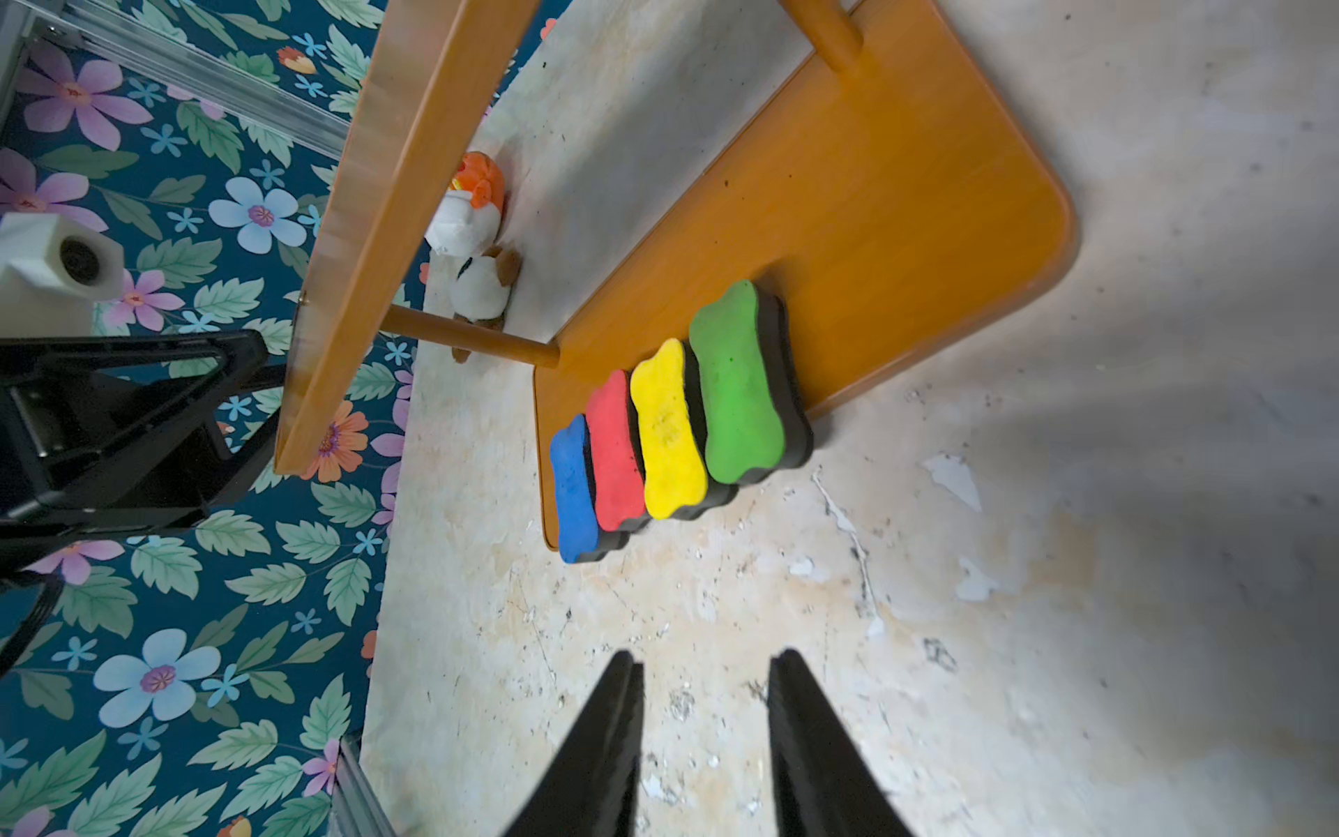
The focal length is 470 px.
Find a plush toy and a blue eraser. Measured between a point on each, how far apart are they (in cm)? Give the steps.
Plush toy: at (467, 219), depth: about 42.7 cm
Blue eraser: at (583, 542), depth: about 23.2 cm
Offset in the image plane: about 26.9 cm
Depth offset = 42.7 - 23.2 = 19.5 cm
Distance = sqrt(offset in the image plane^2 + depth offset^2) = sqrt(26.9^2 + 19.5^2) = 33.2 cm
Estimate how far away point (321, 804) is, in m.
0.593
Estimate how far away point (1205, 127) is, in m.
0.117
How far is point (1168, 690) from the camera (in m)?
0.108
